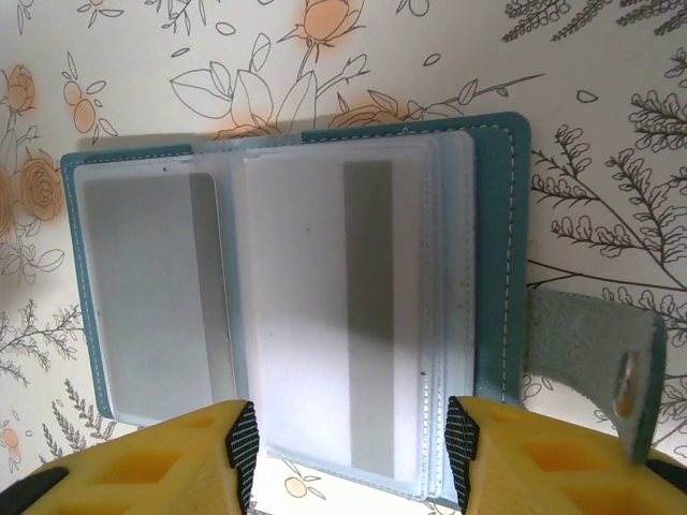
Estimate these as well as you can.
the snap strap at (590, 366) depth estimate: 3.6 inches
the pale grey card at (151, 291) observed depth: 5.4 inches
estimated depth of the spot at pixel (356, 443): 4.6 inches
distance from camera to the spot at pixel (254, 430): 3.7 inches
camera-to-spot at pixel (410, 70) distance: 4.1 inches
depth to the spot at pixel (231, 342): 5.1 inches
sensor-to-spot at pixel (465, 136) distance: 3.6 inches
